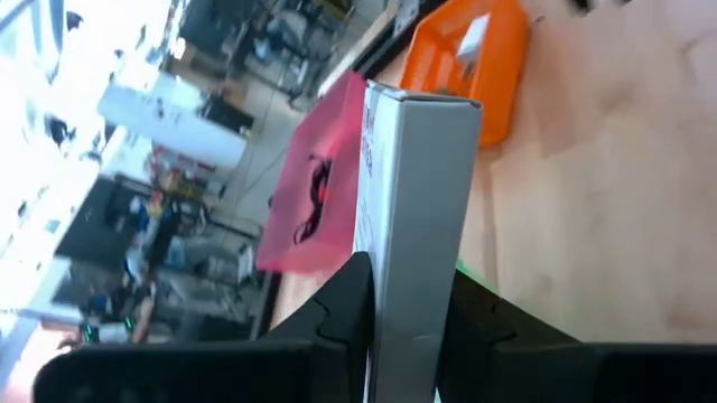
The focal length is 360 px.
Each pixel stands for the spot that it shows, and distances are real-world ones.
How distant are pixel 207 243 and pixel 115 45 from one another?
2.21 meters

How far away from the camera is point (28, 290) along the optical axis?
2671 mm

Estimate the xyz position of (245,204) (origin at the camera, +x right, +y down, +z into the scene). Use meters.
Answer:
(-1.282, -0.007, 4.012)

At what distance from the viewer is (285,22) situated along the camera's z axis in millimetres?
3933

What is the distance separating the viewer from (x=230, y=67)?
3.86 metres

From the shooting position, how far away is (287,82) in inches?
160.53

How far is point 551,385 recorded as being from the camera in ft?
0.14

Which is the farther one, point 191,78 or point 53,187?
point 191,78

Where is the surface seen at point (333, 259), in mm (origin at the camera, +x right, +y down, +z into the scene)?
(-34, 65, 434)

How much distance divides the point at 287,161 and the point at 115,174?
9.376 feet

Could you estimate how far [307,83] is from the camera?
4.14m

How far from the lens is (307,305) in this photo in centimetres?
7.0

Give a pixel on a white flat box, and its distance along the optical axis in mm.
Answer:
(415,213), 68 mm

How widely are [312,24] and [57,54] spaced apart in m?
2.48

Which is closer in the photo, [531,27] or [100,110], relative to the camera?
[531,27]

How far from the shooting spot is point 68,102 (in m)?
3.46

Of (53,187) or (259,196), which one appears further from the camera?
(259,196)

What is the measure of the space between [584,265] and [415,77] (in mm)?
244
